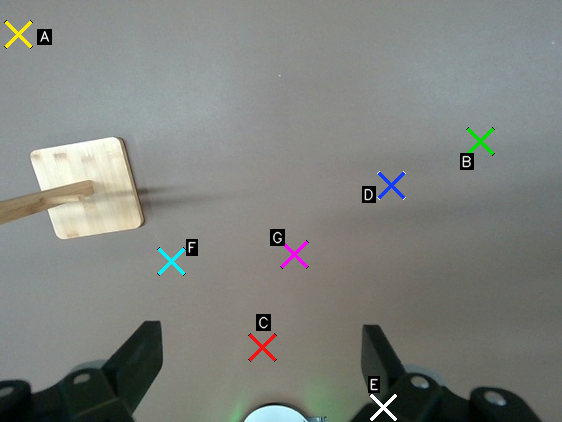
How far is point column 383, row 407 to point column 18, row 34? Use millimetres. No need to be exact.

around 724 millimetres

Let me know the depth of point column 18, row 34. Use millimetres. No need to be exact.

around 542 millimetres

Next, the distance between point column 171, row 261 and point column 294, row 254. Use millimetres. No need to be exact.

around 229 millimetres

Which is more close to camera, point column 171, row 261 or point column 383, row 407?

point column 383, row 407

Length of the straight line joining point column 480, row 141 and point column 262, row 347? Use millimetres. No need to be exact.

around 551 millimetres

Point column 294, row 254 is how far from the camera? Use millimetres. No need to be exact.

around 626 millimetres

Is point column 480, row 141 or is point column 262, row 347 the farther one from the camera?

point column 262, row 347

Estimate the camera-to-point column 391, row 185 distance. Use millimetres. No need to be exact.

around 592 millimetres

